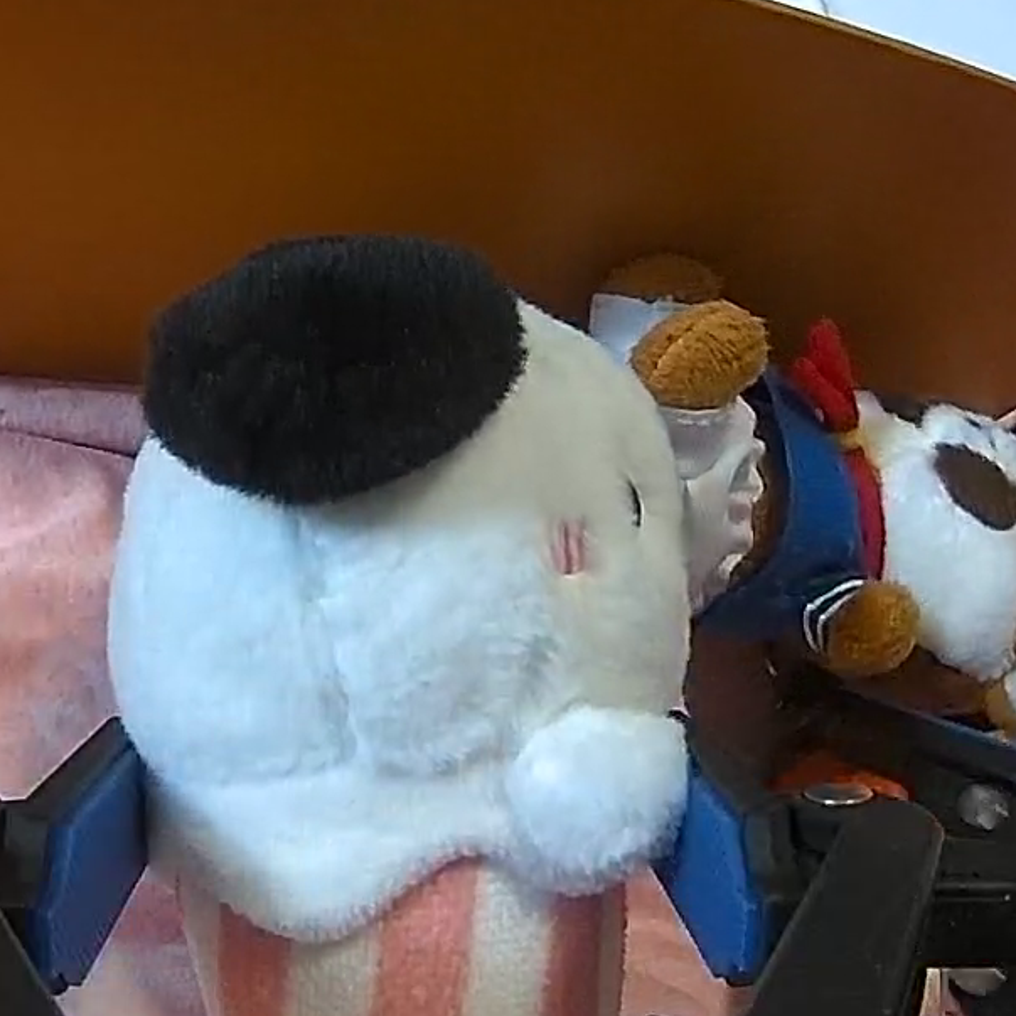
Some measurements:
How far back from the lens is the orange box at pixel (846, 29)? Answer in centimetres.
16.5 cm
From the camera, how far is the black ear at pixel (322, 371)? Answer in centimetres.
11.0 cm
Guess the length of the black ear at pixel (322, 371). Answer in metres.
0.037 m
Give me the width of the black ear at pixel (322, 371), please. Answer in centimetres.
2.3 cm
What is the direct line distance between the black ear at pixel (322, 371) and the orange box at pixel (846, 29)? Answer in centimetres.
10.4 cm
